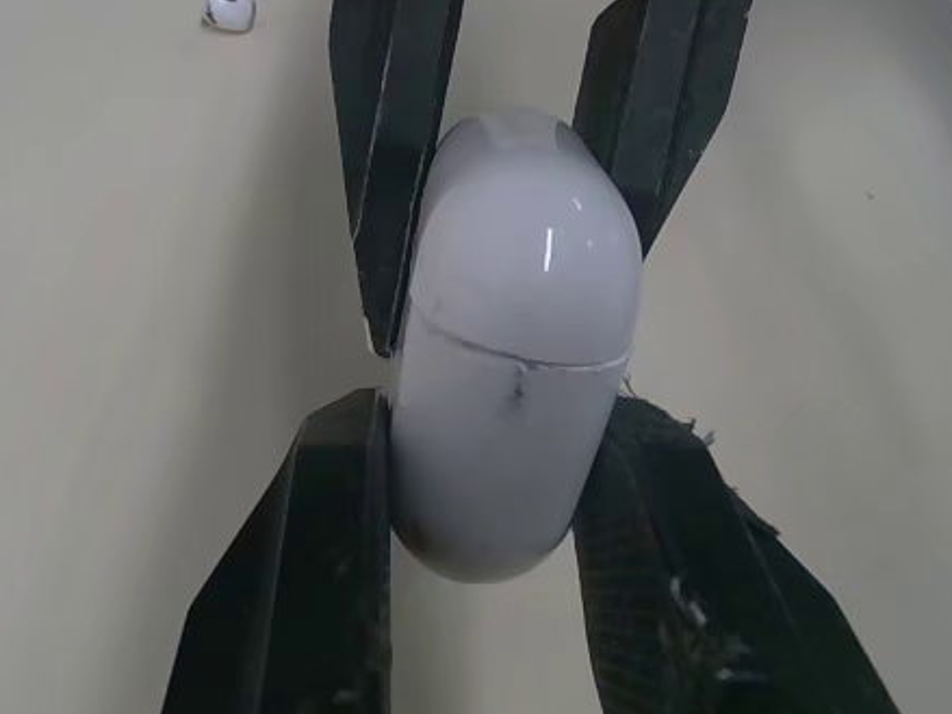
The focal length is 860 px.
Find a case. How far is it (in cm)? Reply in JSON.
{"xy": [506, 343], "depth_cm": 6.9}
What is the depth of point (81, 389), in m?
0.189
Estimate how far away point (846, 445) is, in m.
0.185
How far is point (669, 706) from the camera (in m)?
0.065
